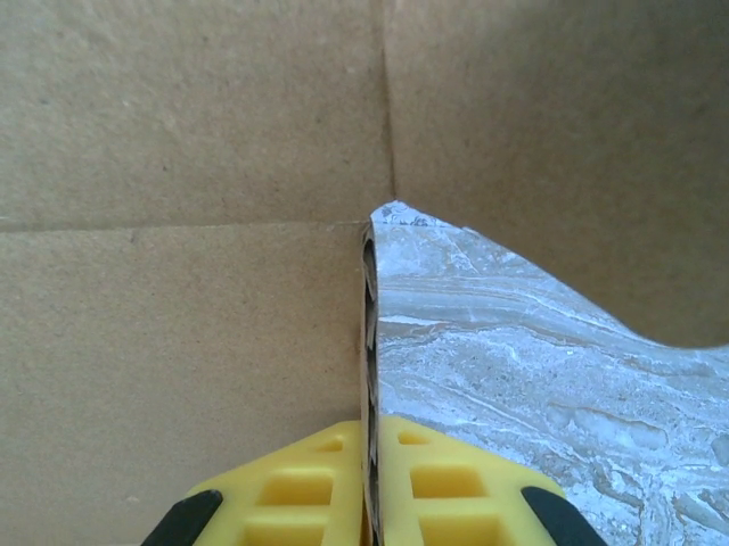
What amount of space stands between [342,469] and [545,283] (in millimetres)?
319

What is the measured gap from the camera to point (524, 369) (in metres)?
0.295

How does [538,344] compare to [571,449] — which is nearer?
[571,449]

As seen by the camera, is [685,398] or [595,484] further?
[685,398]

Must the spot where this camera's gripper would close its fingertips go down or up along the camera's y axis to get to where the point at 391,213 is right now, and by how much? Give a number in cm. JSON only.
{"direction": "up", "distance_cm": 9.2}

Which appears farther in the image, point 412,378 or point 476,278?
point 476,278

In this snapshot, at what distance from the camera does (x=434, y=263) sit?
36.8cm

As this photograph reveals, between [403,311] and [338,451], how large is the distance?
255 millimetres

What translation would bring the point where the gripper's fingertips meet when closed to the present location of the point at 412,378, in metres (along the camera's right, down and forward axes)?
(0.029, 0.033, 0.195)

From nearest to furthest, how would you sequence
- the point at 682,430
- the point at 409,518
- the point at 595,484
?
the point at 409,518
the point at 595,484
the point at 682,430

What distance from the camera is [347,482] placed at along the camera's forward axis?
0.067 meters

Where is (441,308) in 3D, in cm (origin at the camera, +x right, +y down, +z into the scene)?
(5.6, 2.6, 33.2)

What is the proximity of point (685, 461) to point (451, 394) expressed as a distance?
0.135m

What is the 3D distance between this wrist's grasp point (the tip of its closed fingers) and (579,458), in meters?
0.210

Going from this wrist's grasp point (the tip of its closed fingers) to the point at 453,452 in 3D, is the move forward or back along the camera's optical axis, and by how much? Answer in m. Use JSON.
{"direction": "back", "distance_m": 0.018}

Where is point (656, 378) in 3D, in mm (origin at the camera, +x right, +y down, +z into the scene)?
(191, 69, 290)

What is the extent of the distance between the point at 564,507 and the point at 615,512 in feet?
0.728

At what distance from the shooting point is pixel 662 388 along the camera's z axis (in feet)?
0.934

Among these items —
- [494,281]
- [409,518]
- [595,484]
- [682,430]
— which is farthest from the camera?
[494,281]

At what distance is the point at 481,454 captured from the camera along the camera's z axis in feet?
0.246

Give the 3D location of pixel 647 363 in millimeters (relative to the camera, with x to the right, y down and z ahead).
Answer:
(191, 61, 299)

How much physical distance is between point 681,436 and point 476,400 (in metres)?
0.121

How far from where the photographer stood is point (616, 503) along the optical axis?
0.768 ft

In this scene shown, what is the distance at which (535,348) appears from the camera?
306 mm

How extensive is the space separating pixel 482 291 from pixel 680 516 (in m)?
0.178

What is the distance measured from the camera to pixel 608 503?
0.768ft

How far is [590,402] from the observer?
0.277 metres
